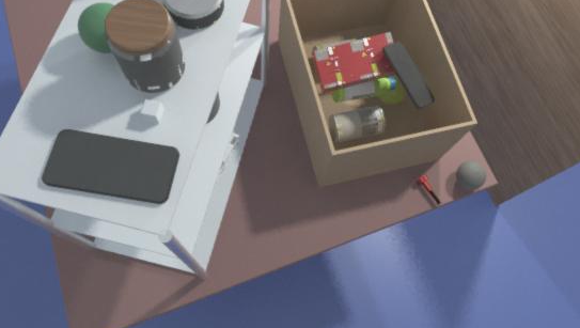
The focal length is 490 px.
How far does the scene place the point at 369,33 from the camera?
1248mm

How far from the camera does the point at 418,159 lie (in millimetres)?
1098

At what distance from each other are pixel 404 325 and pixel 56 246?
115.9 cm

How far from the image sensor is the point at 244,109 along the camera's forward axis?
3.775ft

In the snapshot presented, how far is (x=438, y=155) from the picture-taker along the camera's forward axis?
3.637ft

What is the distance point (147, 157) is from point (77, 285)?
532 millimetres

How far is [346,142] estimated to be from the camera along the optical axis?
1.146 metres

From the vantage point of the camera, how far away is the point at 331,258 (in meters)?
1.750

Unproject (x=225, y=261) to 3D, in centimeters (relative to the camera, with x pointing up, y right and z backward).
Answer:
(-20.4, -13.4, -104.8)

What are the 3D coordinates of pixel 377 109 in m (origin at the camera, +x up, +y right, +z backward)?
(0.126, 0.203, -1.108)

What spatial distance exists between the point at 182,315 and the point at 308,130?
2.968 feet

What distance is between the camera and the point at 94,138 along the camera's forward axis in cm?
62.4

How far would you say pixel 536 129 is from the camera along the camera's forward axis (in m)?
1.469

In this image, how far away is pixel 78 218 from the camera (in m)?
0.824

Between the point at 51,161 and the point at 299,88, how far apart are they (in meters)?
0.588

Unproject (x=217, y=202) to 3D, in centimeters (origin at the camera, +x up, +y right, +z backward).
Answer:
(-8.3, -15.8, -107.6)

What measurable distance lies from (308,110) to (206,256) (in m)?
0.375
